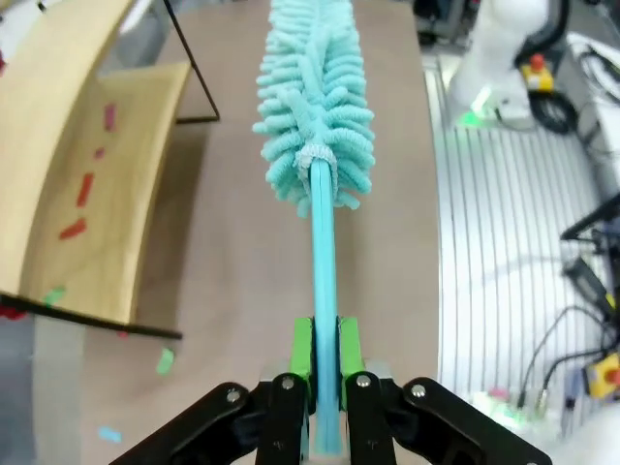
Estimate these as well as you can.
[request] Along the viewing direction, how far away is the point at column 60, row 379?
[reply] 53.4 in
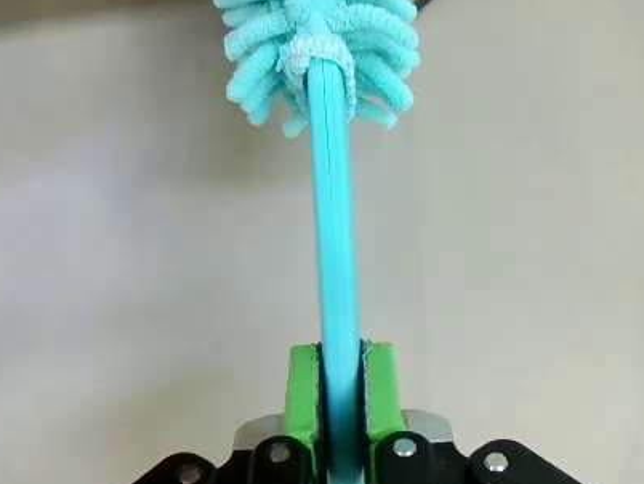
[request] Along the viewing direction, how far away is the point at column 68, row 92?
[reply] 10.8 in
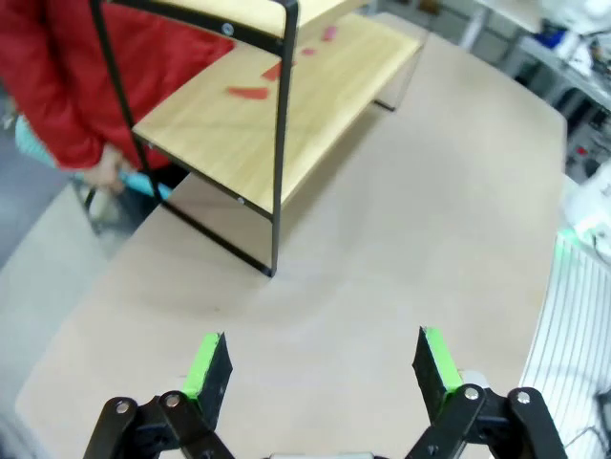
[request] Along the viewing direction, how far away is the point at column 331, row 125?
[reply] 14.6 in
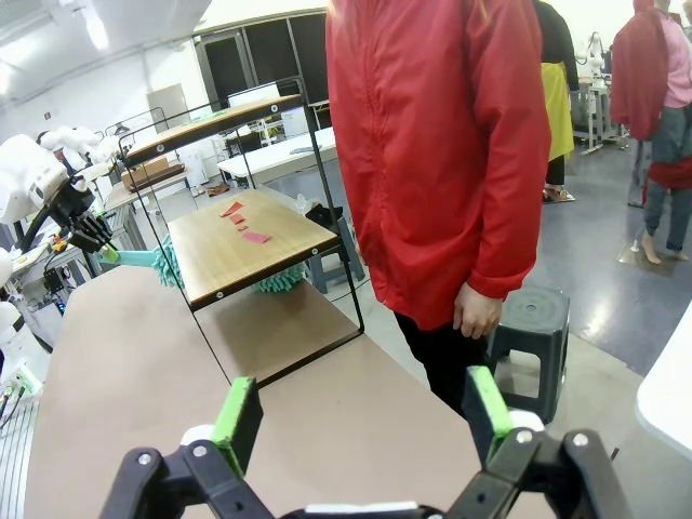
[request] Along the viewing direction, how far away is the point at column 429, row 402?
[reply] 16.8 in
